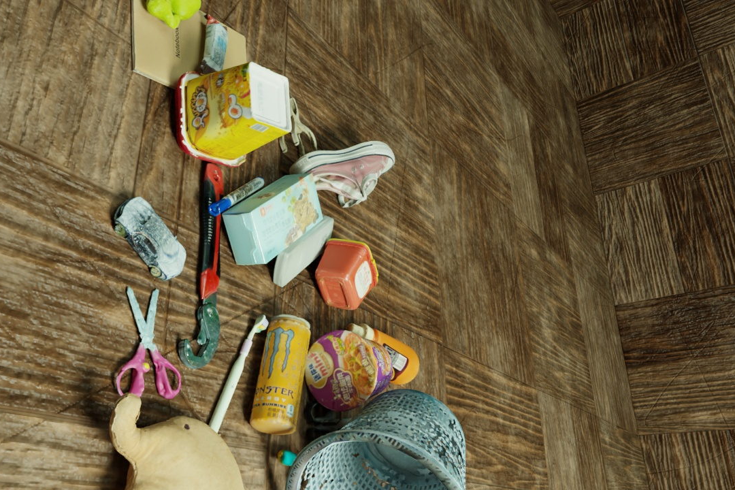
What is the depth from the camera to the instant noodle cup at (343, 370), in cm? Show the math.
Edges: (304, 371), (394, 371)
Real size across the view ≈ 12.9 cm
Size in pixels = 394 - 304 = 90 px
Focal length ≈ 620 px
Distance = focal length * real size / size in pixels = 620 * 12.9 / 90 = 88.9 cm
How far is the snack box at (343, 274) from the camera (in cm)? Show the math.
Edges: (346, 239), (346, 309)
Real size across the view ≈ 10.6 cm
Size in pixels = 309 - 239 = 70 px
Distance = focal length * real size / size in pixels = 620 * 10.6 / 70 = 93.9 cm
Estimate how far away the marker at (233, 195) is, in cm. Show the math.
Edges: (208, 213), (264, 180)
Real size across the view ≈ 8.7 cm
Size in pixels = sqrt((264 - 208)^2 + (213 - 180)^2) = 65 px
Distance = focal length * real size / size in pixels = 620 * 8.7 / 65 = 83.0 cm
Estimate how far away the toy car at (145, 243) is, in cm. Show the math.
Edges: (121, 204), (180, 273)
Real size across the view ≈ 10.4 cm
Size in pixels = sqrt((180 - 121)^2 + (273 - 204)^2) = 91 px
Distance = focal length * real size / size in pixels = 620 * 10.4 / 91 = 70.9 cm
